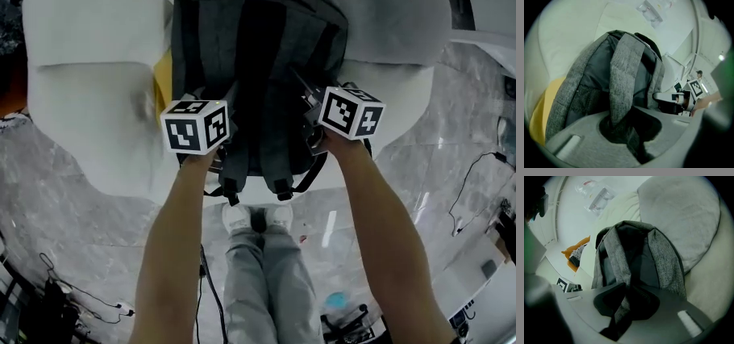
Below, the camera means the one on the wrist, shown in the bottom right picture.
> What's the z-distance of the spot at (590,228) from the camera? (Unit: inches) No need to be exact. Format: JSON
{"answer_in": 27}
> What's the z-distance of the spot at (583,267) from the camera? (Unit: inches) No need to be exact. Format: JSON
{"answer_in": 12}
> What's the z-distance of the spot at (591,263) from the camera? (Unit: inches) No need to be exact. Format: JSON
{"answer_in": 12}
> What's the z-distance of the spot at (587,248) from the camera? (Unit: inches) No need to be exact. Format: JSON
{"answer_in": 13}
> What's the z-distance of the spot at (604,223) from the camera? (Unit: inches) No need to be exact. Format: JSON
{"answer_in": 8}
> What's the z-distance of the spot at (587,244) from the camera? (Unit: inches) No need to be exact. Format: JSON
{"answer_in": 14}
